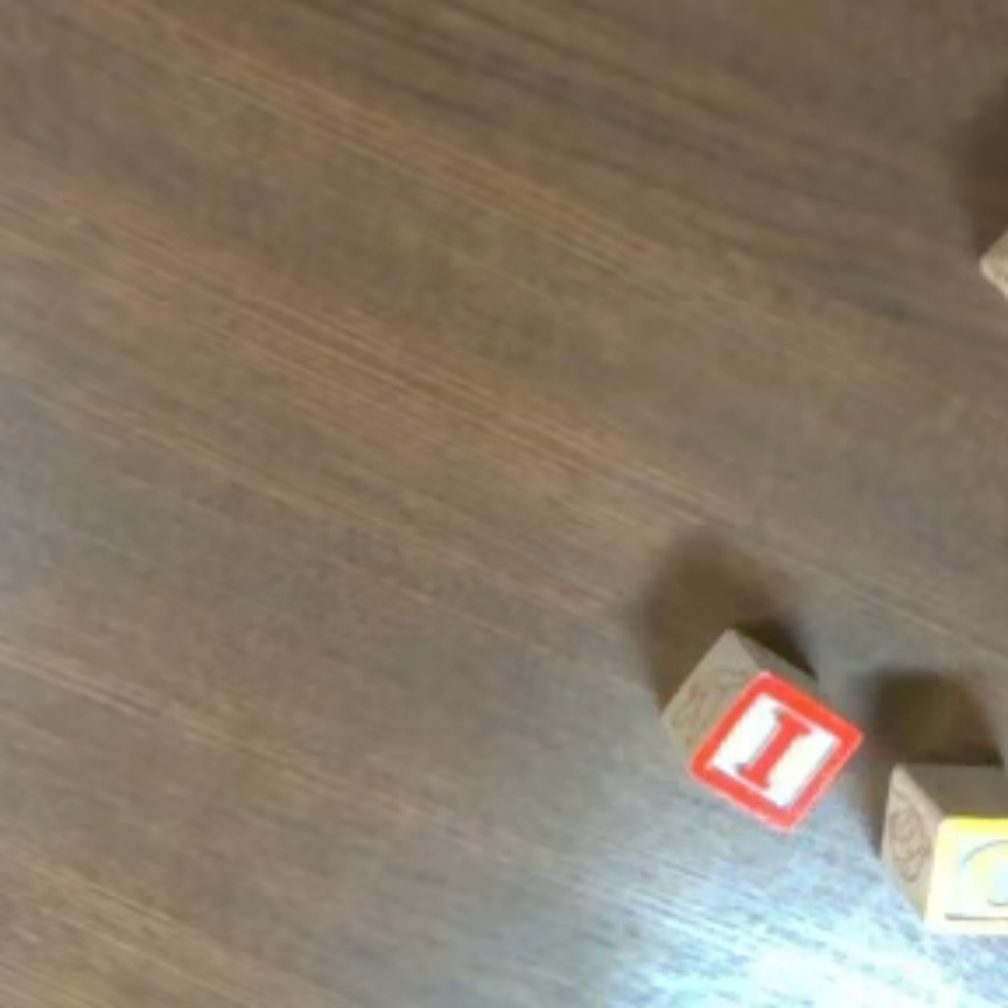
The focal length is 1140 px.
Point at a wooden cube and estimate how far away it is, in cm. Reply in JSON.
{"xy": [964, 827], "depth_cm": 26.5}
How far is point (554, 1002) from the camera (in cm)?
31.2
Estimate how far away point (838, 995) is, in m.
0.308
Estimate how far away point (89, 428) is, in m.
0.285
